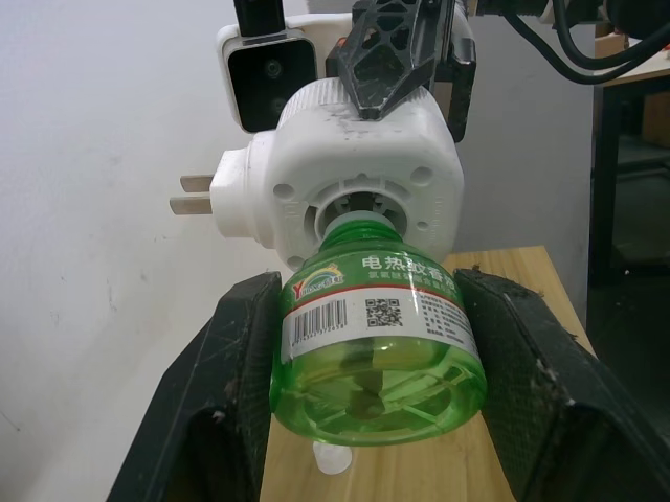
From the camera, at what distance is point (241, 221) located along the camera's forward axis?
11.9 cm

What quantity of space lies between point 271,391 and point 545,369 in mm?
46

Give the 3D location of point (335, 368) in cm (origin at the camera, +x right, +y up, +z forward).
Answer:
(0.0, -1.9, 6.7)

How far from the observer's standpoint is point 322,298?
0.246ft

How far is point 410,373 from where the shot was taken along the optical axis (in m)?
0.068

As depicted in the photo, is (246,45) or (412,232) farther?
(246,45)

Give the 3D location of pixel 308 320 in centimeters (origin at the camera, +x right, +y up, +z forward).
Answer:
(-0.5, -1.3, 7.4)

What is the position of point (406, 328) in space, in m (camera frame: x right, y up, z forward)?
(0.012, -0.013, 0.068)

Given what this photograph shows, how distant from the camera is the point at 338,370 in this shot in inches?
2.65

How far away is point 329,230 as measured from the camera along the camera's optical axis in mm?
103

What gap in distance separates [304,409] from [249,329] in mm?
20

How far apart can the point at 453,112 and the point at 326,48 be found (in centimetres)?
6.0

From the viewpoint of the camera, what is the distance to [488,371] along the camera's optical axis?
7.6cm

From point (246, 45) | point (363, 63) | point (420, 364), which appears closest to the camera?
point (420, 364)

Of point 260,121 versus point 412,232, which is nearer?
point 412,232

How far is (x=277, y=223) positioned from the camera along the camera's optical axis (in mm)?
111

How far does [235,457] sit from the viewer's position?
61 millimetres

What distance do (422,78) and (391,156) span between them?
27 mm

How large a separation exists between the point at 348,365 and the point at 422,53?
85 mm

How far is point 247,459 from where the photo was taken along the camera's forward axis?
0.203 feet

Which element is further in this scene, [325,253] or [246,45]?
[246,45]

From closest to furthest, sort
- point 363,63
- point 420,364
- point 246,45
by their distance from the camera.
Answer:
point 420,364, point 363,63, point 246,45
